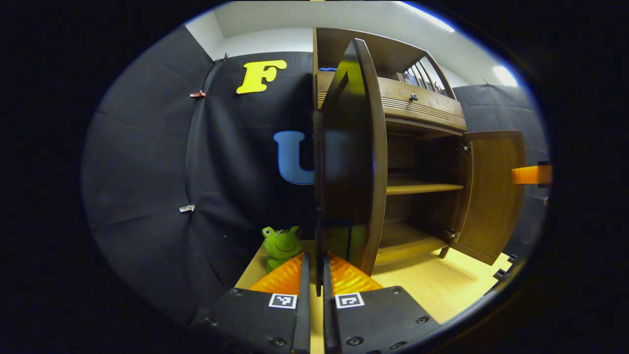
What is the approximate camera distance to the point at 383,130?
0.338 feet

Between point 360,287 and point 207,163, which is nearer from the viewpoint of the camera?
point 360,287

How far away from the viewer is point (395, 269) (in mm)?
481

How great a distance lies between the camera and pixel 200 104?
62.2cm

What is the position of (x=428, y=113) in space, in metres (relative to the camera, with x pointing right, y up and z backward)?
(0.361, 0.232, -0.355)

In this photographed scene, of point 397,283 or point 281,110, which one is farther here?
point 281,110

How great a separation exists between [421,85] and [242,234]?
4.657ft

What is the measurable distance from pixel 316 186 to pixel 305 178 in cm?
41.5

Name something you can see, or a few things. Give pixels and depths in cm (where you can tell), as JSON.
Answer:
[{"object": "green frog toy", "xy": [281, 244], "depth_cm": 48.3}, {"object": "light wooden floor", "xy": [442, 289]}]

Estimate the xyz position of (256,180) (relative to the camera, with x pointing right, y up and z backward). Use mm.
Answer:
(-301, -10, -780)

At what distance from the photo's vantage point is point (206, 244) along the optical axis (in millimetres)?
689

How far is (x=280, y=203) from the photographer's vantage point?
2.660 feet

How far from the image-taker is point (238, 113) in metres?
0.715

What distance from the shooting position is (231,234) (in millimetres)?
790

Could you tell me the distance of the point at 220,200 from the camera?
0.747 metres

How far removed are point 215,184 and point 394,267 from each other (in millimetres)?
981

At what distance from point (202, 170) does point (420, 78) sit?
1.345 meters

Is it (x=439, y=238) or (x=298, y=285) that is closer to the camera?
(x=298, y=285)
